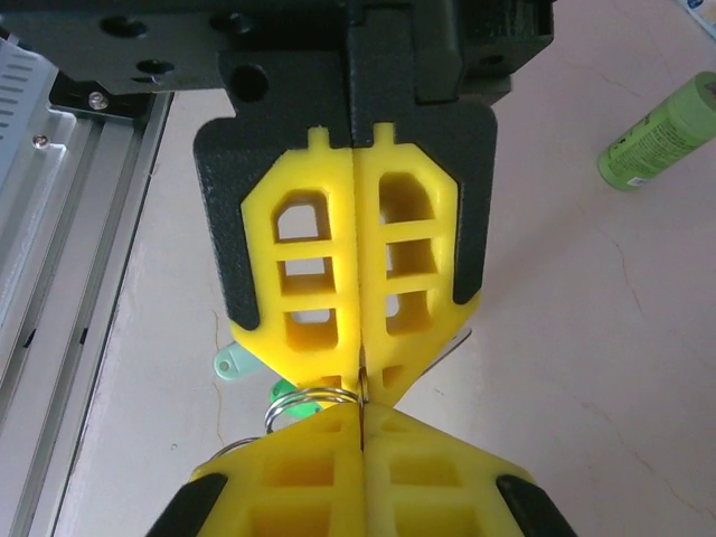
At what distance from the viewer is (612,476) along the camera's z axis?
320 mm

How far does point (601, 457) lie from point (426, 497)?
33.5 cm

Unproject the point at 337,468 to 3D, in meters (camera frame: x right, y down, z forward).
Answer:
(-0.003, 0.030, 0.066)

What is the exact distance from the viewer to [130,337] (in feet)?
0.936

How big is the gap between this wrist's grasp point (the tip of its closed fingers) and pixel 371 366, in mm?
13

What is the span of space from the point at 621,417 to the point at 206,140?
1.241 ft

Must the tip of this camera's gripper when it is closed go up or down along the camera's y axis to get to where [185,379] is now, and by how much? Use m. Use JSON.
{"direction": "down", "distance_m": 0.038}

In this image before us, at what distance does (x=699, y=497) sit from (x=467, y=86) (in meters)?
0.384

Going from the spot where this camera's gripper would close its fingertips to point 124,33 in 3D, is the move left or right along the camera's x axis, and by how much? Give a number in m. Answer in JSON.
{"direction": "left", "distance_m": 0.038}

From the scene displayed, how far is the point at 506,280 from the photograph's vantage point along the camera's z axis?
363 millimetres

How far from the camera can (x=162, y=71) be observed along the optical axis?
0.082 meters

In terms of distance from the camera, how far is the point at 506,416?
0.320 meters

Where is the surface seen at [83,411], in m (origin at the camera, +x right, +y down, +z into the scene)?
(-0.166, 0.087, 0.264)

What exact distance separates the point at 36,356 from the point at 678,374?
0.480m

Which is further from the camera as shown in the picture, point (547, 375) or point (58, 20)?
point (547, 375)

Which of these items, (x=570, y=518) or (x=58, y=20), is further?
(x=570, y=518)

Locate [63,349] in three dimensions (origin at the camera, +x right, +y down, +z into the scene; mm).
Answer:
(-184, 51, 274)

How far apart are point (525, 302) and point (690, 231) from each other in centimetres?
21.6

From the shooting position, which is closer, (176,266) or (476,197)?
(476,197)

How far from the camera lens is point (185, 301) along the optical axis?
0.301 meters

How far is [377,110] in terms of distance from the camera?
76 millimetres

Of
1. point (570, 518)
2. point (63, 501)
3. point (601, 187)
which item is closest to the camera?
point (63, 501)

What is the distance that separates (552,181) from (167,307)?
352 millimetres

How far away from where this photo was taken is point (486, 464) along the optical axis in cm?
6.6

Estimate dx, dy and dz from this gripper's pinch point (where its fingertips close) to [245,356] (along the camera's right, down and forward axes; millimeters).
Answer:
(-75, 25, 199)

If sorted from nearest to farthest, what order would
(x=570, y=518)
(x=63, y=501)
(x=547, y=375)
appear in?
1. (x=63, y=501)
2. (x=570, y=518)
3. (x=547, y=375)

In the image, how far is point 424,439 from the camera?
75 mm
